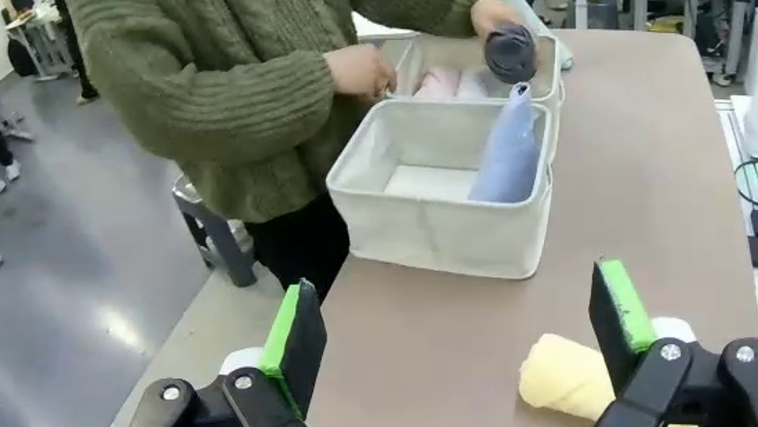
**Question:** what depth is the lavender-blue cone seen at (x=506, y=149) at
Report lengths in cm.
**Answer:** 66.3 cm

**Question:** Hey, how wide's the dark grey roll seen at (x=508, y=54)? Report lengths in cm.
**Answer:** 9.1 cm

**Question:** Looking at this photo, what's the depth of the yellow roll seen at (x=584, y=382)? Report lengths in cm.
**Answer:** 44.5 cm

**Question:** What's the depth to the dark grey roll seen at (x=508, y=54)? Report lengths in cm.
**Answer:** 83.2 cm

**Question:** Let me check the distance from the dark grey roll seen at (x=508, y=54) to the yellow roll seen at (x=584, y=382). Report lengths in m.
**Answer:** 0.550 m

